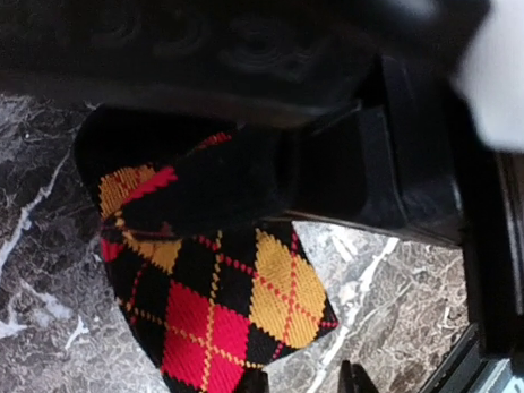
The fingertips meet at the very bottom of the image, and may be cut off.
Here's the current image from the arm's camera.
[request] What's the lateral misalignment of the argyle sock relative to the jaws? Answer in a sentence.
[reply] With respect to the gripper tips, the lateral displacement of the argyle sock is 1.4 inches left.
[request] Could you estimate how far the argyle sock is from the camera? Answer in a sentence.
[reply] The argyle sock has a depth from the camera of 6.6 inches.
